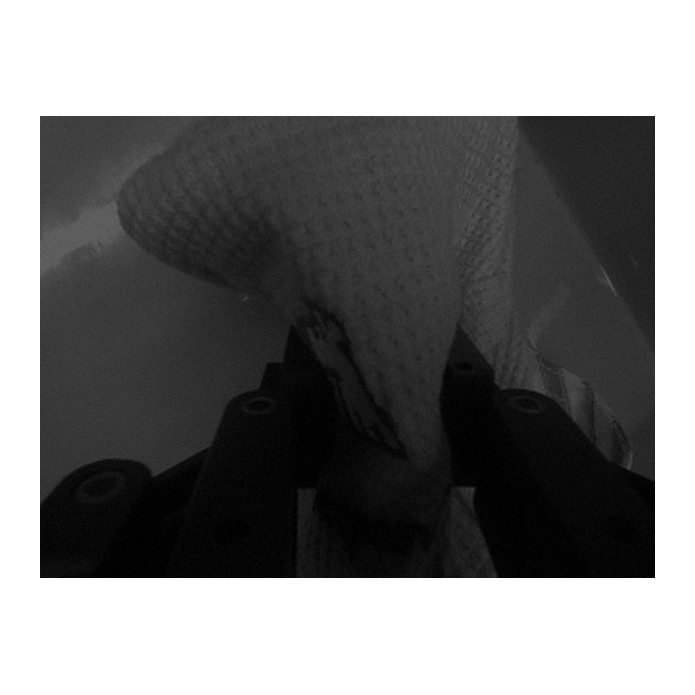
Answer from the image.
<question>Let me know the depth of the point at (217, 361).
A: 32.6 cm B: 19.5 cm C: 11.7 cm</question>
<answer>C</answer>
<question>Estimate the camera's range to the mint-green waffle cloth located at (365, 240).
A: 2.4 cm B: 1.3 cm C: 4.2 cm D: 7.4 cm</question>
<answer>D</answer>
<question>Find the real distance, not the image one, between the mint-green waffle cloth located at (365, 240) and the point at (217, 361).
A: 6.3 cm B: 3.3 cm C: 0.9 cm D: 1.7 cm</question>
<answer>A</answer>
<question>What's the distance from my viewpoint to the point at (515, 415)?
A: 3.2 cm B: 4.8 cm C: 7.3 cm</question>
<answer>C</answer>
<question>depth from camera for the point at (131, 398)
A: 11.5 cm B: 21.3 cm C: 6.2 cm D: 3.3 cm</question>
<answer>A</answer>
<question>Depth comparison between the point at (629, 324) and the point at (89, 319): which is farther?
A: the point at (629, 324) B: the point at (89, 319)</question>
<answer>A</answer>
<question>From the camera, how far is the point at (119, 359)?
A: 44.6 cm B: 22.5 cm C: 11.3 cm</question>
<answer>C</answer>
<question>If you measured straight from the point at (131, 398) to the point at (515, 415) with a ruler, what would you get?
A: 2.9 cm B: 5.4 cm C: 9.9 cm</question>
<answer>C</answer>
